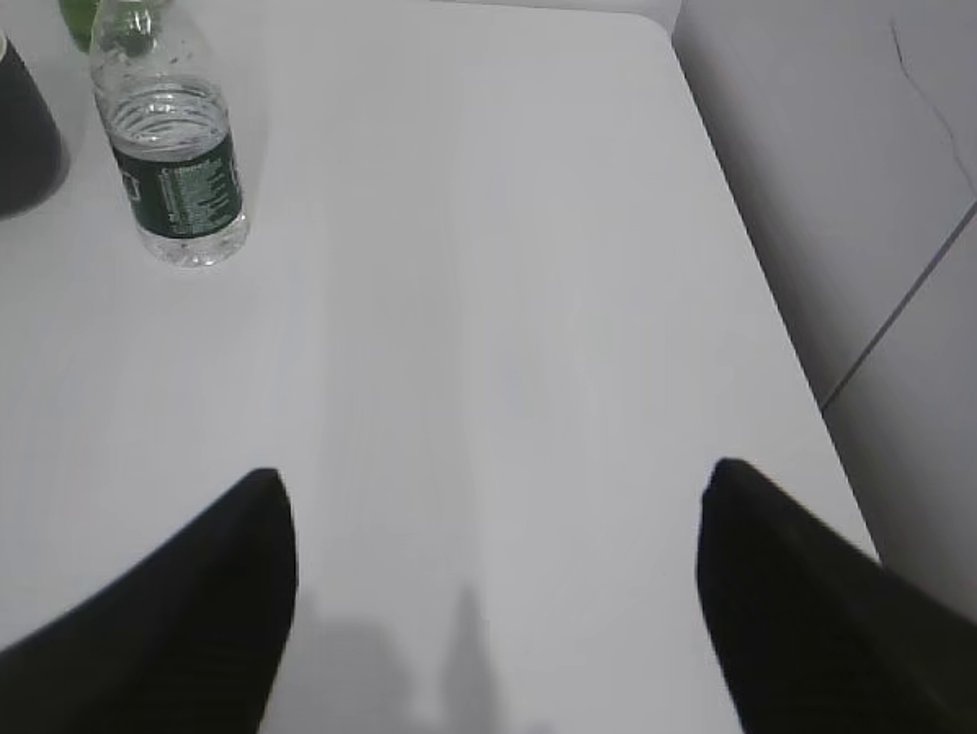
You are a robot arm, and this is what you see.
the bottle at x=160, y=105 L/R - Left.
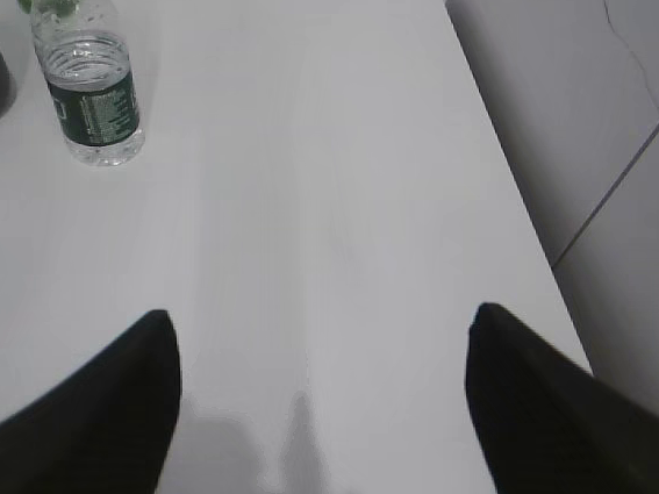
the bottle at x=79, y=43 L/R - Left.
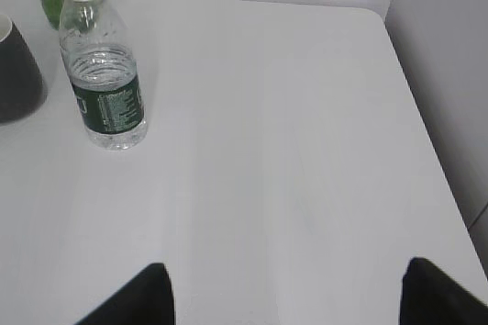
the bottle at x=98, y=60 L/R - Left.
